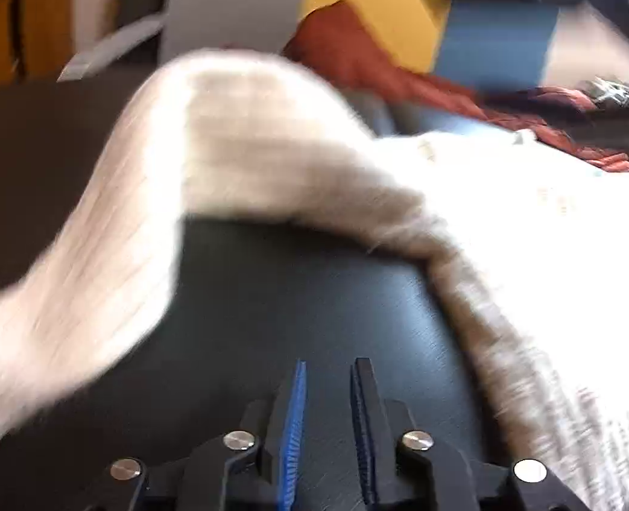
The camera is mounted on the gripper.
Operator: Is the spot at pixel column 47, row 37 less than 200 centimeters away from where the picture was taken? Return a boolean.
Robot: True
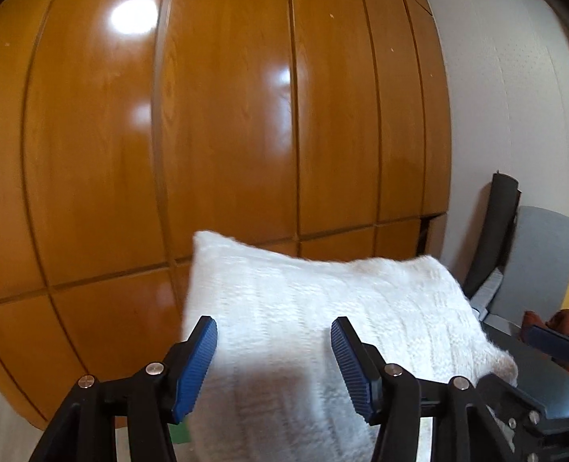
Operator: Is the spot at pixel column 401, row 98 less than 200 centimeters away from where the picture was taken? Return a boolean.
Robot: True
